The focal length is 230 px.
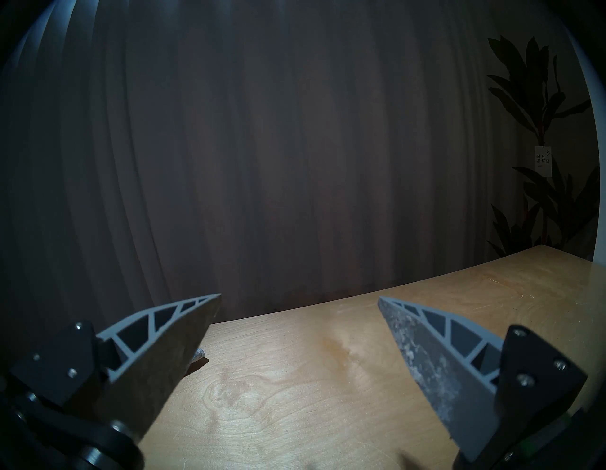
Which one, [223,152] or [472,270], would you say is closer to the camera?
[472,270]

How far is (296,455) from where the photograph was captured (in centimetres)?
20.4

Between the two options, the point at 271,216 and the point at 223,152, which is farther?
the point at 271,216

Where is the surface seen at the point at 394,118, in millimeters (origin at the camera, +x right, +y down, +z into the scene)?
(394, -481, 909)

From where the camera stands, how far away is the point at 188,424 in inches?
9.75

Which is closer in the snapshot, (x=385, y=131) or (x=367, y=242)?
(x=385, y=131)

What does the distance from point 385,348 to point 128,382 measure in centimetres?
36.5

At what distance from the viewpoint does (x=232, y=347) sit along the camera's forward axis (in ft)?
1.27

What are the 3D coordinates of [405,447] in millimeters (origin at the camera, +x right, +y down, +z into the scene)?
(109, 220, 193)

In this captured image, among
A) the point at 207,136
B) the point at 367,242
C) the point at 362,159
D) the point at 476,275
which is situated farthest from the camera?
the point at 367,242

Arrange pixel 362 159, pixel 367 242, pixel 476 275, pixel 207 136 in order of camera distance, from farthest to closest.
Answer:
pixel 367 242, pixel 362 159, pixel 207 136, pixel 476 275

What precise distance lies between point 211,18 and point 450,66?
105.6 cm

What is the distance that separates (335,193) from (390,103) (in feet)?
1.44

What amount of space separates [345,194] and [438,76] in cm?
67.3

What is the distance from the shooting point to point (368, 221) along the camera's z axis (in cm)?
102.5

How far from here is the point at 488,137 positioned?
38.20 inches

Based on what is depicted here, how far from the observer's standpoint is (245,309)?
40.73 inches

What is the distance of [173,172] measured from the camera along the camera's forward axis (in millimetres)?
872

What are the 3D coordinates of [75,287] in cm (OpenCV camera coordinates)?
(-102.2, 24.4, 87.2)

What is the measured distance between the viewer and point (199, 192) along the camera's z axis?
0.91 meters

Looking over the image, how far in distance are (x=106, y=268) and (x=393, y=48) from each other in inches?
60.83

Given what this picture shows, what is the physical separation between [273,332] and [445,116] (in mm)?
1112

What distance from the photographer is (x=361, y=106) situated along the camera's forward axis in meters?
0.89
